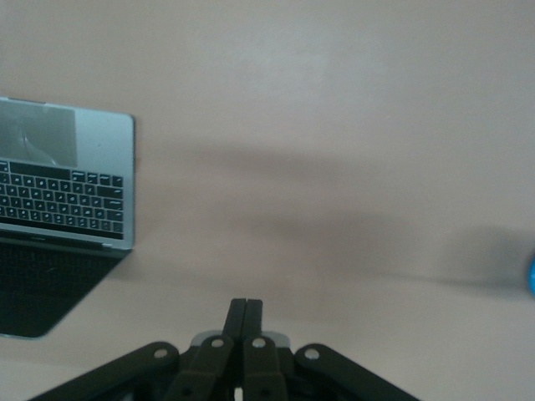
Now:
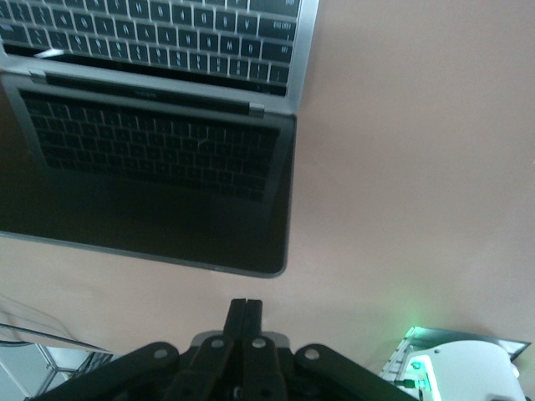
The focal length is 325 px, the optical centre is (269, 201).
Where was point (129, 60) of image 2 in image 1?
[29, 219]
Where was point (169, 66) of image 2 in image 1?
[53, 222]
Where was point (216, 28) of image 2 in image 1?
[79, 203]
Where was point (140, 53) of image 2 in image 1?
[35, 216]
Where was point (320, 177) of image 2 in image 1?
[157, 289]
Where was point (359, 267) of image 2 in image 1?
hidden
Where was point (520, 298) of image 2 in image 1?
hidden
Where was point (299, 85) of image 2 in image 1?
[130, 232]
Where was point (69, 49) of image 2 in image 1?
out of view
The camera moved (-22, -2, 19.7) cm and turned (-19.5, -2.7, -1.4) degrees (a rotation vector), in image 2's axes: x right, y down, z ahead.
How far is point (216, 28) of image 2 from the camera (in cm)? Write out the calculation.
Same point in image 1: (79, 203)
Lens distortion: small
Corrected for the turn = (79, 203) rotated by (19.5, 2.7, 1.4) degrees = (90, 85)
Parallax in x = 90 − 216 = -126 px
Pixels from centre = 90 − 269 = -179 px
Depth = (focal length × move right − pixels from centre × move ahead) / parallax = (325 × (-22) − (-179) × 19.7) / (-126) = (-7150 − (-3526.3)) / (-126) = -3623.7 / (-126) = 28.8 cm
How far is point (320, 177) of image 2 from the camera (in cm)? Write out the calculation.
Same point in image 1: (157, 289)
Lens distortion: small
Corrected for the turn = (157, 289) rotated by (19.5, 2.7, 1.4) degrees = (176, 173)
Parallax in x = 176 − 320 = -144 px
Pixels from centre = 176 − 269 = -93 px
Depth = (focal length × move right − pixels from centre × move ahead) / parallax = (325 × (-22) − (-93) × 19.7) / (-144) = (-7150 − (-1832.1)) / (-144) = -5317.9 / (-144) = 36.9 cm
